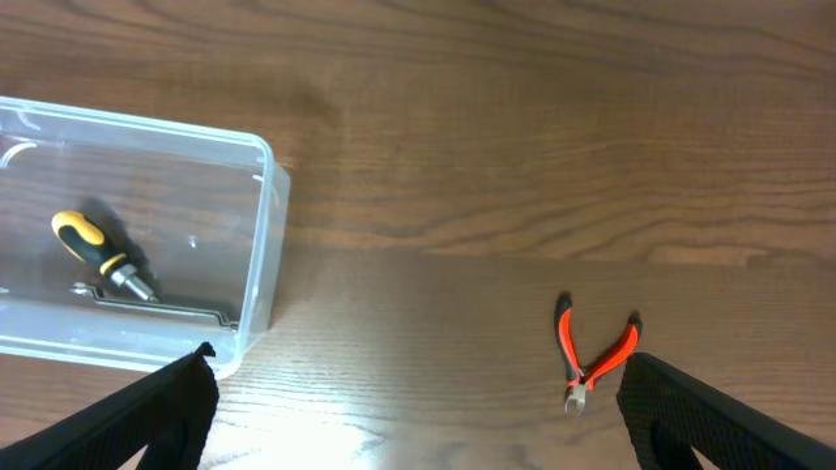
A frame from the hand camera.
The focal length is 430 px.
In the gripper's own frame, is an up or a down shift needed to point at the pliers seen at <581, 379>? down
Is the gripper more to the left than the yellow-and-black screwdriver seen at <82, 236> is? Nope.
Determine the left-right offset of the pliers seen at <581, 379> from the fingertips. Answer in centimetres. 16.0 right
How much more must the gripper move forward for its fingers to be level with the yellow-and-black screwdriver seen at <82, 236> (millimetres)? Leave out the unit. 264
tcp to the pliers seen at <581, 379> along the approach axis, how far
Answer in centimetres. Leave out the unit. 24.1
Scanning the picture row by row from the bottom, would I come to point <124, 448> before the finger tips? Yep.
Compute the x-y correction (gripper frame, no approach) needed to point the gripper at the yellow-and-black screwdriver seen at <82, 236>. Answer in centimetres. 29.7 left; 8.7 down
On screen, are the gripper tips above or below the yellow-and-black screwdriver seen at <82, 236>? Below.
